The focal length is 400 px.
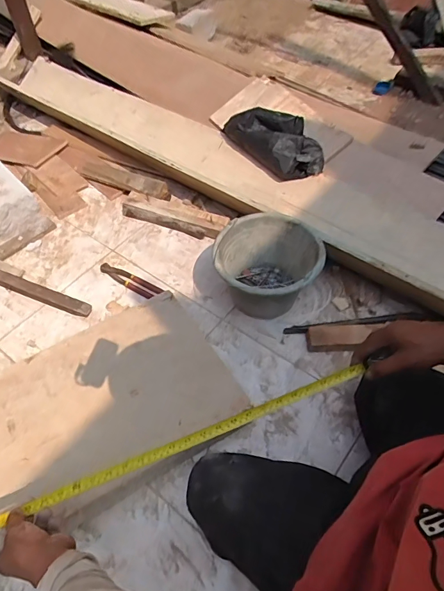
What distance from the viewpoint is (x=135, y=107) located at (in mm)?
1385

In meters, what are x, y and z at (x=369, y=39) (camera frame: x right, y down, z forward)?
(0.662, -1.151, 1.959)

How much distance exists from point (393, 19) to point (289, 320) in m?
1.67

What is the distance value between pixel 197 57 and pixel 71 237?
34.23 inches

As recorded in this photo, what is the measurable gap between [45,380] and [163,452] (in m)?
0.36

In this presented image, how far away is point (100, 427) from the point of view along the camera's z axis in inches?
29.30

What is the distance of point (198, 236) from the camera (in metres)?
1.17

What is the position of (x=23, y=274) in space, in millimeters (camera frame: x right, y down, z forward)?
(-549, -54, 1094)

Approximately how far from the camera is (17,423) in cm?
75.8

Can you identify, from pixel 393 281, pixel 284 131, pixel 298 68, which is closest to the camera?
pixel 393 281

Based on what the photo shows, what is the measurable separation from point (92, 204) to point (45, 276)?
0.31 meters

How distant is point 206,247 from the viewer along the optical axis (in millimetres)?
1151

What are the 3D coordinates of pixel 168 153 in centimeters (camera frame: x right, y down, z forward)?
(-17.9, -45.6, 134.5)

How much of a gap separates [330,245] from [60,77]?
1.30 m

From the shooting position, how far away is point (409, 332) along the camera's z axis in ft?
1.90

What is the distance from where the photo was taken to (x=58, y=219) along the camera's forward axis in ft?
4.03

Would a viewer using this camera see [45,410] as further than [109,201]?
No

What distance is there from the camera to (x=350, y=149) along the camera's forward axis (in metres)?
1.16

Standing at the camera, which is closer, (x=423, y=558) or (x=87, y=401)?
(x=423, y=558)

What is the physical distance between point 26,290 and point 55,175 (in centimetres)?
50.7

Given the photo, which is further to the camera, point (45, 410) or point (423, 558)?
point (45, 410)

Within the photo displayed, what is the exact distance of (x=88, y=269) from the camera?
1104mm

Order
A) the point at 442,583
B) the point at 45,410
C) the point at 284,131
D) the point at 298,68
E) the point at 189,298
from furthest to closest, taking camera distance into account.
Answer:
the point at 298,68, the point at 284,131, the point at 189,298, the point at 45,410, the point at 442,583
